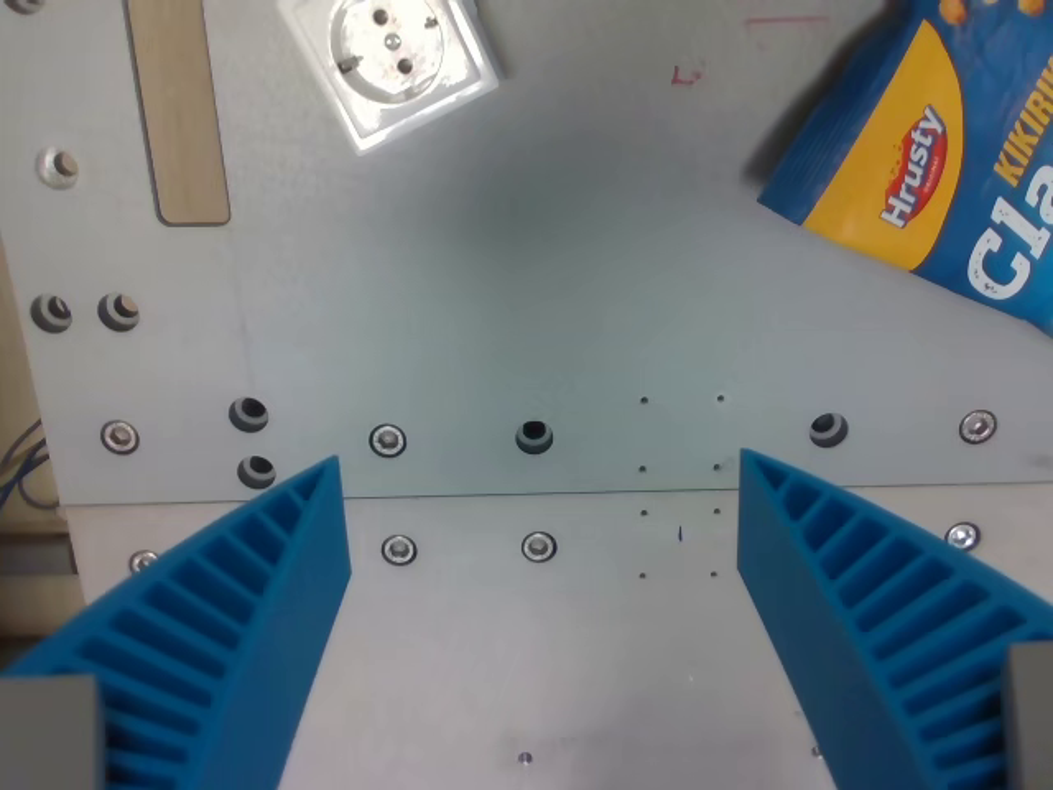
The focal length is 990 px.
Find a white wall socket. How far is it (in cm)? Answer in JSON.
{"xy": [389, 60], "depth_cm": 37.1}
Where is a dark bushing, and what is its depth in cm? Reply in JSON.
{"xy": [533, 436], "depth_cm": 47.5}
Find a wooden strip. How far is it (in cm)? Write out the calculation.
Location: (175, 107)
Opposite edges: (144, 116), (215, 107)
Apparent size = √((215 - 144)² + (116 - 107)²) = 72 px
Actual size ≈ 3.0 cm
Distance from the camera = focal length · actual size / apparent size = 990 · 3.0 / 72 = 41.2 cm
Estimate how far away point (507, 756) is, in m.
0.540
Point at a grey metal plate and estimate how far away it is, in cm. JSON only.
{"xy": [543, 264], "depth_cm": 43.9}
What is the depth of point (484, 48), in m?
0.366
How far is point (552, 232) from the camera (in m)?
0.434
